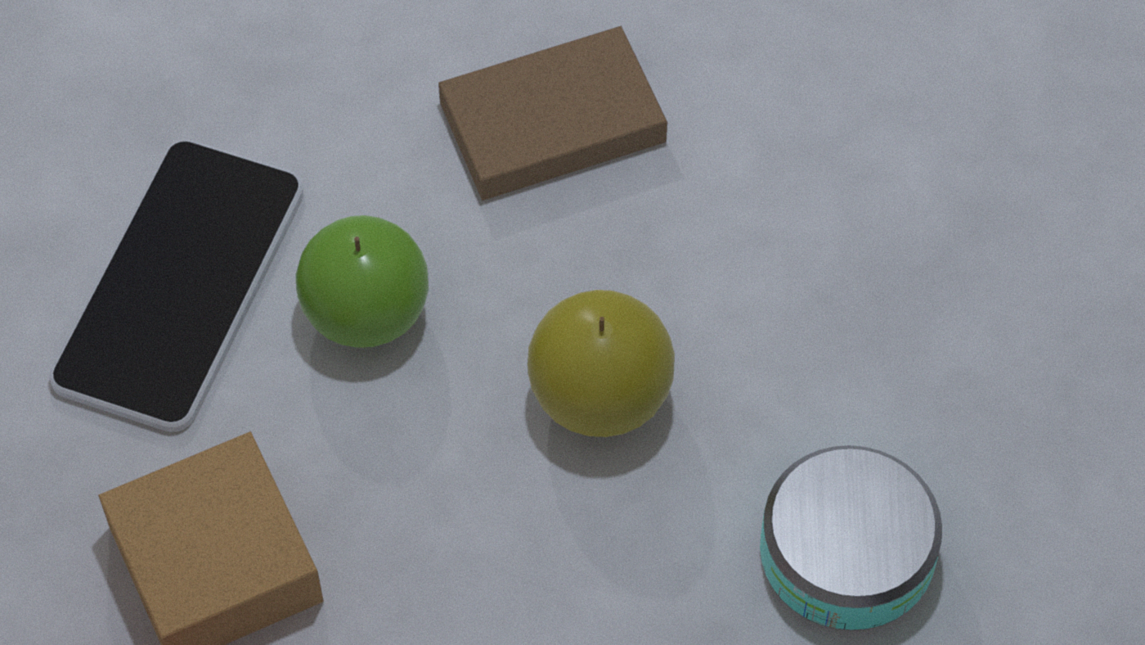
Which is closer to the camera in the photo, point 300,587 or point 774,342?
point 300,587

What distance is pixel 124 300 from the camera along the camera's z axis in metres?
1.365

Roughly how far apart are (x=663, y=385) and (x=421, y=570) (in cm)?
14.7

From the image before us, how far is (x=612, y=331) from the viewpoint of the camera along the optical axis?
1.289 meters

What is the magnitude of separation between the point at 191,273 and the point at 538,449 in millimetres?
202

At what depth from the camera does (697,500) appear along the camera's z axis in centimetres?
131.9

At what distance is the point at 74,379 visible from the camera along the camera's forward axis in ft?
4.405

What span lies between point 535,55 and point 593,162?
0.067m

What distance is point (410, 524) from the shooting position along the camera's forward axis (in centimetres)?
131.2

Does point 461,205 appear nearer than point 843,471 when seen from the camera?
No

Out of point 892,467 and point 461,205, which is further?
point 461,205

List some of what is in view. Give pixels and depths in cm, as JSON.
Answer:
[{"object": "phone", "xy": [177, 286], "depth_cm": 137.0}]

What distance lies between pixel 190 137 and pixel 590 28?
22.3 centimetres

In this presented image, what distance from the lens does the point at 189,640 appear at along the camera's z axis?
1.258 m

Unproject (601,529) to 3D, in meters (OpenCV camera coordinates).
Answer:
(0.014, 0.101, 1.311)

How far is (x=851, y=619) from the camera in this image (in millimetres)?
1268

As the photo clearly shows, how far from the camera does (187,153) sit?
55.52 inches

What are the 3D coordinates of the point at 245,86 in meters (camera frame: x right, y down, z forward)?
(-0.175, -0.126, 1.441)
